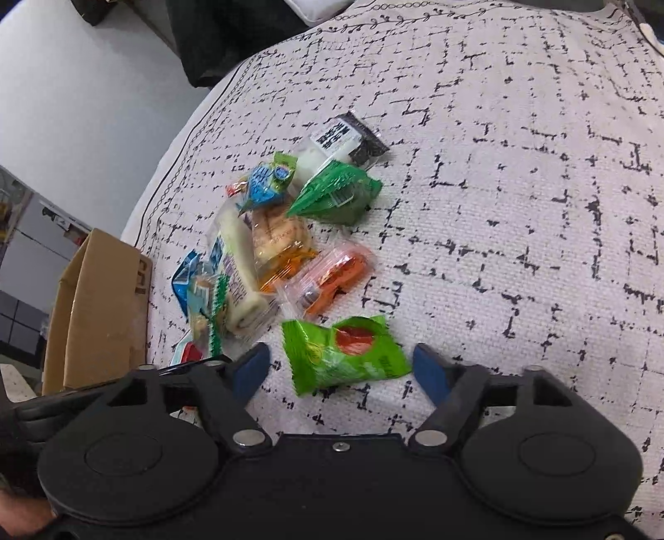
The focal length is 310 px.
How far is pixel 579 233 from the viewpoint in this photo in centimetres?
13.0

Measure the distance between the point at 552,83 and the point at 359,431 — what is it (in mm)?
281

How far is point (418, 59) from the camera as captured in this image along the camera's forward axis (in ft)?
0.83

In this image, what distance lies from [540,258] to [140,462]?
0.586 feet

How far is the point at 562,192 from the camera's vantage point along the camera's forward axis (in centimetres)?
14.1

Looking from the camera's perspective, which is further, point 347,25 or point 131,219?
point 131,219

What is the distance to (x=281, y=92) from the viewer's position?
1.117 feet

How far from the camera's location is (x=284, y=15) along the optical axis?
0.39m

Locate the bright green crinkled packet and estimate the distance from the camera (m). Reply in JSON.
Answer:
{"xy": [347, 357], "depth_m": 0.145}

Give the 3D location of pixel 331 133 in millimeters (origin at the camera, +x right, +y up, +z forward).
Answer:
(-7, 109, 224)

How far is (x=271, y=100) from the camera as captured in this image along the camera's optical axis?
345 millimetres

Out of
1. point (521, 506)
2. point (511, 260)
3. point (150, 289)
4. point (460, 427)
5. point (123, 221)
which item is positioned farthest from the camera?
point (123, 221)

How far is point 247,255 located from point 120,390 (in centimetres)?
15.8

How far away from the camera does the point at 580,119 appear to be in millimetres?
146

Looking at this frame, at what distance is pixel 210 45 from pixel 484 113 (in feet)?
1.74

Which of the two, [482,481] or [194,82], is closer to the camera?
[482,481]

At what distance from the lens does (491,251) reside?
0.15 metres

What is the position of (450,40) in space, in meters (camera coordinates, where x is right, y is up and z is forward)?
(0.113, 0.241, 0.238)
